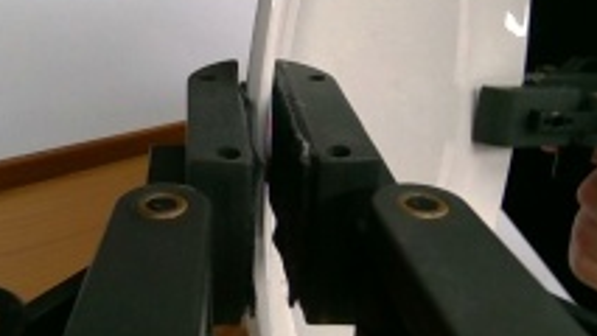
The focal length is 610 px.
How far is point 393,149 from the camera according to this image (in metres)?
0.199

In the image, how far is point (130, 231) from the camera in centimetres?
6.9

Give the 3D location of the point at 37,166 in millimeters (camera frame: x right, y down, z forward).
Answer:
(-95, 0, 213)

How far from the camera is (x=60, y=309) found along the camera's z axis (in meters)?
0.067

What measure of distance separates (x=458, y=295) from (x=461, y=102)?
0.187 meters

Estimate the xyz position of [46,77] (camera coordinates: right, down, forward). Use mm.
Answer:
(-109, -39, 249)

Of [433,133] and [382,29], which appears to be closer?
[382,29]

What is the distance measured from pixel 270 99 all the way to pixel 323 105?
12 millimetres

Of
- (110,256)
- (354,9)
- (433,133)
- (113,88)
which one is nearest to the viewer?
(110,256)

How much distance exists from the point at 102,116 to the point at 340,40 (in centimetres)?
14.1

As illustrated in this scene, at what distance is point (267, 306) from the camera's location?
10.6cm

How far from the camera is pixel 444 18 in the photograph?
8.26 inches

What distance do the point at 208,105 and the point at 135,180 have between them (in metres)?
0.165

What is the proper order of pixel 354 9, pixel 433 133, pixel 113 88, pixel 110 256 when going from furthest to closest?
1. pixel 113 88
2. pixel 433 133
3. pixel 354 9
4. pixel 110 256

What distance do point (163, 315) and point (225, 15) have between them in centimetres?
35.6

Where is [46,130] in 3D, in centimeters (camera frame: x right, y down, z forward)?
(-10.2, -1.5, 23.5)

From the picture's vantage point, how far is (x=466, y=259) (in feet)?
0.223

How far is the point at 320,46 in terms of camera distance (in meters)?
0.153

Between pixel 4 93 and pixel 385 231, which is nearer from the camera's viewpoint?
pixel 385 231

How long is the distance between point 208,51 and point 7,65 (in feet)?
0.457

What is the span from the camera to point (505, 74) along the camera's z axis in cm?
25.3

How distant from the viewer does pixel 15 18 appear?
252 mm

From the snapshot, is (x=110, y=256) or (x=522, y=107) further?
(x=522, y=107)
